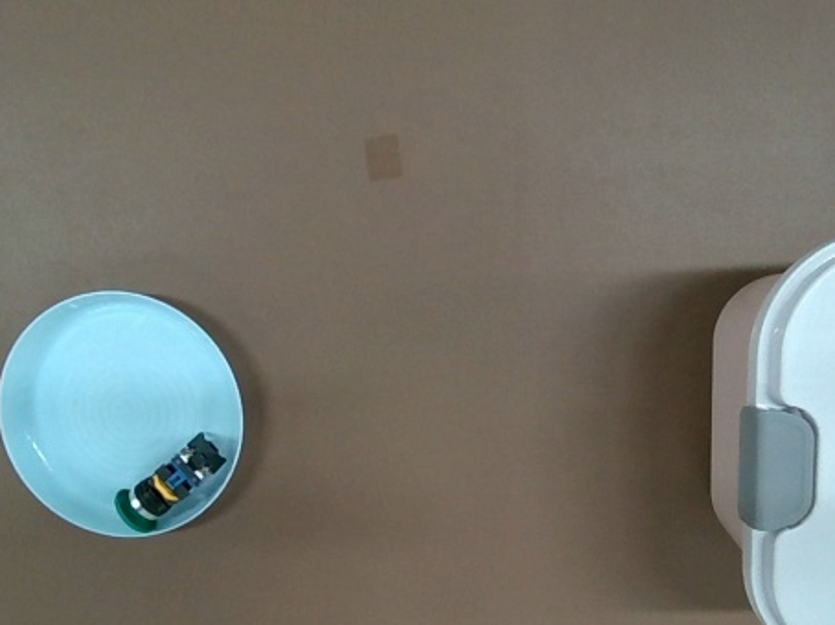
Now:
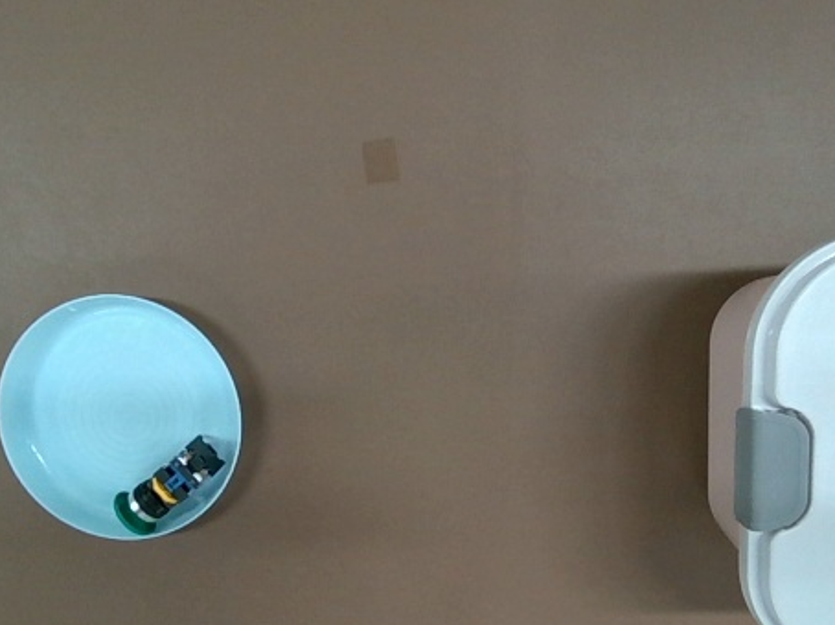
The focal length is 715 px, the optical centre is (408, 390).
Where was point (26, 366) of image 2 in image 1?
[27, 363]
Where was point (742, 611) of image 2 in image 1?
[744, 610]
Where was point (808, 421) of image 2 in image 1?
[813, 420]
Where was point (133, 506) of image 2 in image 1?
[134, 503]
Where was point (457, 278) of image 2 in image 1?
[459, 275]
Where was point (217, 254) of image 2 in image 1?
[219, 251]
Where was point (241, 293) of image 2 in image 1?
[243, 290]
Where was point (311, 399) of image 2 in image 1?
[313, 397]
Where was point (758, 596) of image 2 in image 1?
[762, 595]
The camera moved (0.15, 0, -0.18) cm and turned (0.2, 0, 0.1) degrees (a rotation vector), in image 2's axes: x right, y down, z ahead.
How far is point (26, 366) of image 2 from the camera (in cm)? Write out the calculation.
Same point in image 1: (27, 363)
Lens distortion: small
Without the rotation = (27, 363) rotated by (-0.2, 0, -0.1) degrees = (27, 366)
Disparity in x = 27 - 26 = 1 px, too small to triangulate
Depth ≈ 53.6 cm
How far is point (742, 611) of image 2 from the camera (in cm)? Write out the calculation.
Same point in image 1: (744, 610)
Lens distortion: small
Without the rotation = (744, 610) rotated by (-0.2, 0, -0.1) degrees = (745, 612)
Disparity in x = 745 - 742 = 3 px, too small to triangulate
Depth ≈ 53.7 cm
